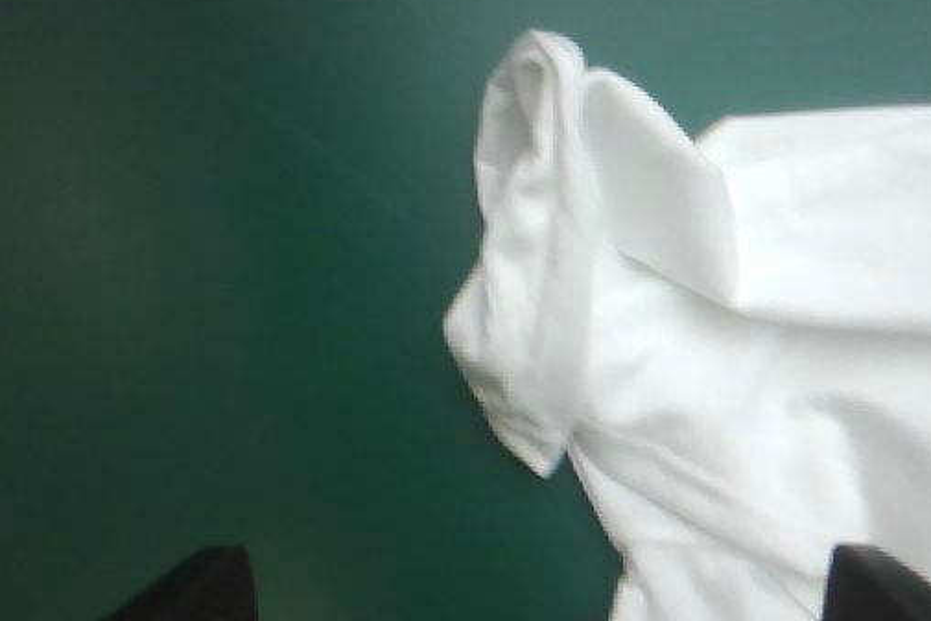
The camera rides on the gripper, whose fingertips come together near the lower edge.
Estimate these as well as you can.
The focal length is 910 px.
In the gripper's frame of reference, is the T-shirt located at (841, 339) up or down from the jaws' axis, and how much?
3.3 cm down
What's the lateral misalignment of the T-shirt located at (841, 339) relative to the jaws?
10.8 cm to the right
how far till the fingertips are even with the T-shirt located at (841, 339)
20.4 cm
